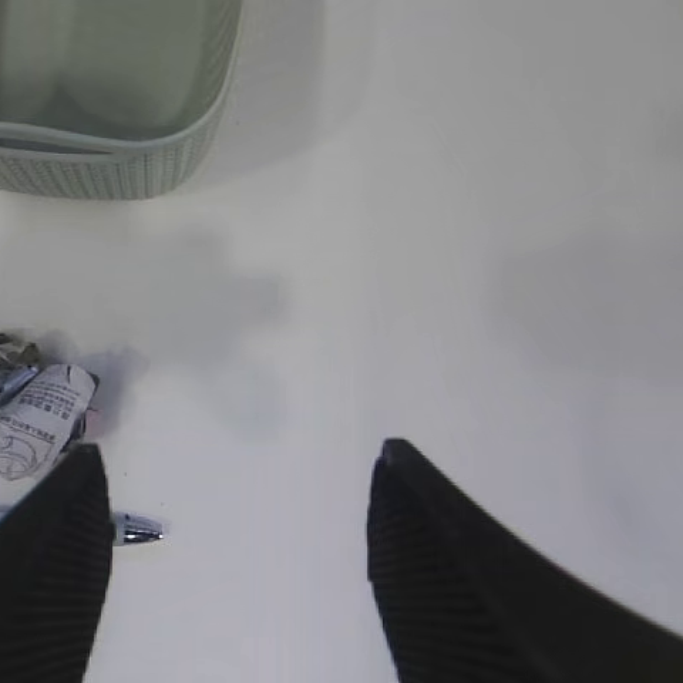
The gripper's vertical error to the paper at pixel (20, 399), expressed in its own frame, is 8 cm down.
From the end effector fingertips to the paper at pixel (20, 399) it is 20 cm.
